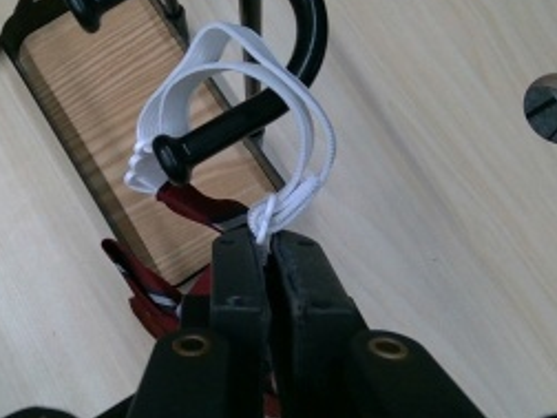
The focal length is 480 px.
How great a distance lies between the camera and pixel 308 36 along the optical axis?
3.81 inches

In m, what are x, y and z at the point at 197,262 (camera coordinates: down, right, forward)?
(0.032, -0.050, 0.289)

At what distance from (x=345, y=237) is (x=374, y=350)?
0.790 feet

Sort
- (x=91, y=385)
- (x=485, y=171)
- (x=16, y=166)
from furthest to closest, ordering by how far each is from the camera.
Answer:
(x=485, y=171) > (x=16, y=166) > (x=91, y=385)

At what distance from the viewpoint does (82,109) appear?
0.982 ft

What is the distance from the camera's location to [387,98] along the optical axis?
33.4 centimetres

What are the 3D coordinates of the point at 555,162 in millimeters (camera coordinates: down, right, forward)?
(-29, 177, 337)

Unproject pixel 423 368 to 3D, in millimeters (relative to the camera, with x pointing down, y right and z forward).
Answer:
(22, 20, 69)

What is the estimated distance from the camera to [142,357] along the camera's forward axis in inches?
11.11

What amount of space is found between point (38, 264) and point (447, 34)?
1.021 ft

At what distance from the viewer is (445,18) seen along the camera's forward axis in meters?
0.350

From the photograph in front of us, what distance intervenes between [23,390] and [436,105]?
1.051 feet

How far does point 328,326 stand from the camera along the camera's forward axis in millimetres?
77

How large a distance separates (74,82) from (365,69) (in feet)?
0.634

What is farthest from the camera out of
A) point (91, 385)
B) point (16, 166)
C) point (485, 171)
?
point (485, 171)

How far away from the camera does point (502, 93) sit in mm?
343

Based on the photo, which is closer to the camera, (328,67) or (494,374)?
(494,374)

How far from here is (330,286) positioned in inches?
3.35

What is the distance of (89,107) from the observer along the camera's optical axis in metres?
0.300

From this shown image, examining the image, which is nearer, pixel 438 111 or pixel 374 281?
pixel 374 281

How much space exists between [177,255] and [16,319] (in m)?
0.109

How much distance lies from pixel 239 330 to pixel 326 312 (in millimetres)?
14
